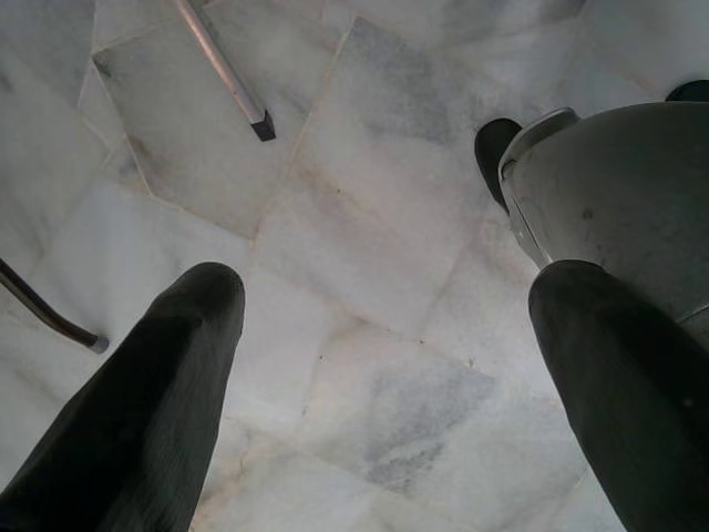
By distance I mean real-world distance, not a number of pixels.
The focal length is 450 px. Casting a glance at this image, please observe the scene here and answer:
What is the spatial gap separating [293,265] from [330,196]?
111mm

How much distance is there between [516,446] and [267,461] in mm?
381

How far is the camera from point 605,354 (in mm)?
72

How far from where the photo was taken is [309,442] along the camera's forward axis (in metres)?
0.69

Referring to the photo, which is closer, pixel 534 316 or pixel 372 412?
pixel 534 316

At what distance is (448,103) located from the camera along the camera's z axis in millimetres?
551

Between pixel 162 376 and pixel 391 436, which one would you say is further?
pixel 391 436

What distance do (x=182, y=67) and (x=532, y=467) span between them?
0.74 meters

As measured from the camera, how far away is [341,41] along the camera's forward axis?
21.72 inches

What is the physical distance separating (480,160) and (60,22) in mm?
585

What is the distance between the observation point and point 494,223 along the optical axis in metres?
0.58

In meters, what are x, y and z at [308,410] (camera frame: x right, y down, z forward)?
(-0.072, 0.213, 0.674)

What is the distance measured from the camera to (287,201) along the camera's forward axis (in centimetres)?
60.7

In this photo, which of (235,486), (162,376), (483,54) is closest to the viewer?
(162,376)

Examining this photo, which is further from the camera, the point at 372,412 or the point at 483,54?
the point at 372,412

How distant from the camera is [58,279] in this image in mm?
682

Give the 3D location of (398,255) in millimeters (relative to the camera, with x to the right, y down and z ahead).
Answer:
(57, -19, 604)

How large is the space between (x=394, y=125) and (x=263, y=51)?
19.4cm

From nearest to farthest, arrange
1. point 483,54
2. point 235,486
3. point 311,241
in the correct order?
point 483,54 < point 311,241 < point 235,486

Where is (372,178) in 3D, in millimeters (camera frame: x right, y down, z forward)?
(22, -119, 585)

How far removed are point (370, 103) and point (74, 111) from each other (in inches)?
16.35

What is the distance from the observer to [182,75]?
1.915 feet

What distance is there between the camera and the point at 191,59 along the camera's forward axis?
22.72 inches
